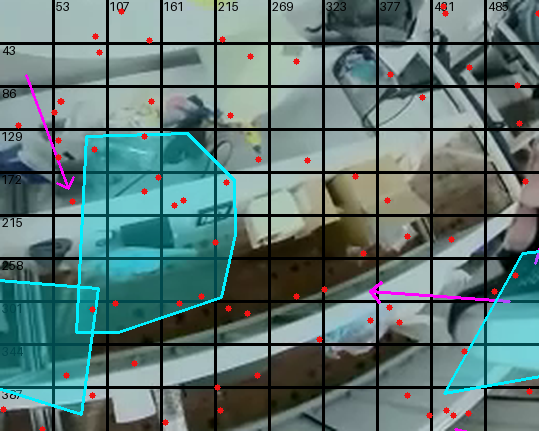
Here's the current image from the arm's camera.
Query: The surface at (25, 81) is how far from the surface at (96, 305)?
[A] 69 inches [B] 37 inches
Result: B
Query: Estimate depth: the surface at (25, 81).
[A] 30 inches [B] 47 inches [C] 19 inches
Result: A
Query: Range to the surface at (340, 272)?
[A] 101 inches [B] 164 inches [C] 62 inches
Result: C
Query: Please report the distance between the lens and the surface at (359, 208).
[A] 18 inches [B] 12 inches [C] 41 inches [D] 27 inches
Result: C
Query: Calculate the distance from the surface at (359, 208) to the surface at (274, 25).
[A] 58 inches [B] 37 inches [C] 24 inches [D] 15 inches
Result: C
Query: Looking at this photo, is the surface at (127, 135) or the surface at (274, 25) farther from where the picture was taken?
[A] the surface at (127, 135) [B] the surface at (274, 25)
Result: A
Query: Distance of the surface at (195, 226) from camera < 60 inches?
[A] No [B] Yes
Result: B
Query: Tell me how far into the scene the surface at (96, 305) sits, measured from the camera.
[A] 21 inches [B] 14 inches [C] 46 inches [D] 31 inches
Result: C
